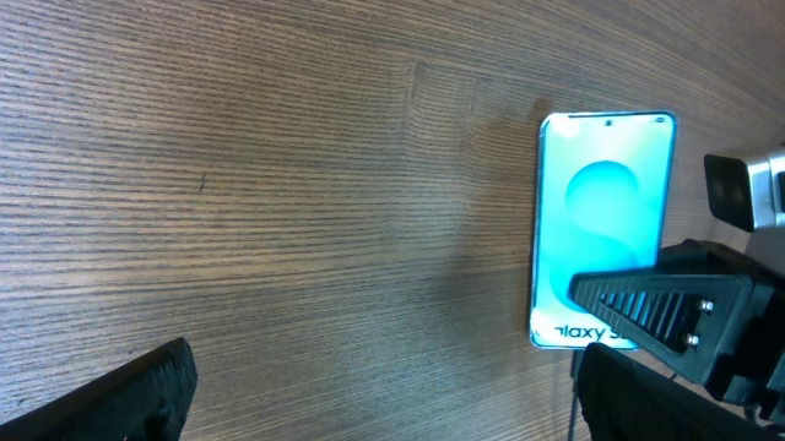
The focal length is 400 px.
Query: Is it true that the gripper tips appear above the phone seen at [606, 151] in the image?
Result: No.
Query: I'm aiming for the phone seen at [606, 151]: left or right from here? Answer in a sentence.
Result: It's right for the phone seen at [606, 151].
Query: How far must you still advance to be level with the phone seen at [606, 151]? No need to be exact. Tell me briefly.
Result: Approximately 135 mm.
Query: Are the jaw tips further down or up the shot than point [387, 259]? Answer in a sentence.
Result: In the shot, the jaw tips appear further down.
